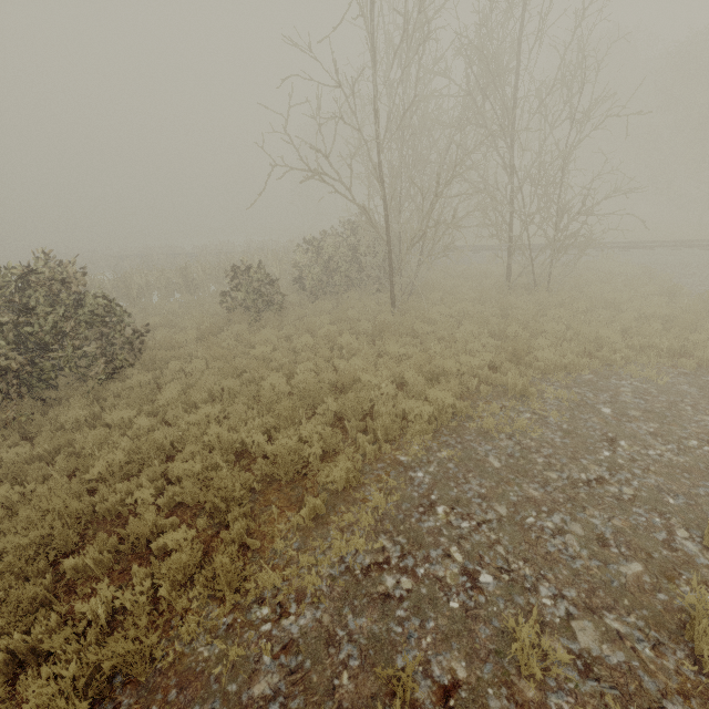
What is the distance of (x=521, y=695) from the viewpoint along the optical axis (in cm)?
315

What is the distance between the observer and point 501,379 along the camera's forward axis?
8094mm

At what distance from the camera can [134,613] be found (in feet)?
13.4

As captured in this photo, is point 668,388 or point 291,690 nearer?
point 291,690

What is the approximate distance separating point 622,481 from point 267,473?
5.45 m

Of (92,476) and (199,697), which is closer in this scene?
(199,697)

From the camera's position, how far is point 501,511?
195 inches

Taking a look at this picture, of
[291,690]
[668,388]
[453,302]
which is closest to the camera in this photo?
[291,690]

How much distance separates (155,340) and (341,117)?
837 cm

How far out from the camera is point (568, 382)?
26.1 ft

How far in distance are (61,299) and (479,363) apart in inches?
408

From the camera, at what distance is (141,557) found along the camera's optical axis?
4738 millimetres

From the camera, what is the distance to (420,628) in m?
3.70

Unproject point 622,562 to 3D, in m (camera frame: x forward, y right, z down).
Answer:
(4.16, 3.14, 2.44)

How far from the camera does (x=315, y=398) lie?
25.7ft

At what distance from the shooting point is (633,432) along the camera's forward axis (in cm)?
625

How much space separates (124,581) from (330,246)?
13.0 metres

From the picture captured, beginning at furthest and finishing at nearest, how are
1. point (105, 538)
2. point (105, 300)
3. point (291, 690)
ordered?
1. point (105, 300)
2. point (105, 538)
3. point (291, 690)

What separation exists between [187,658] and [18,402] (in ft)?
23.8

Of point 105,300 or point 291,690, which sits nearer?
point 291,690

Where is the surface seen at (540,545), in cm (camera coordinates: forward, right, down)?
(444, 232, 239)

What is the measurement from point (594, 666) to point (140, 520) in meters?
5.58
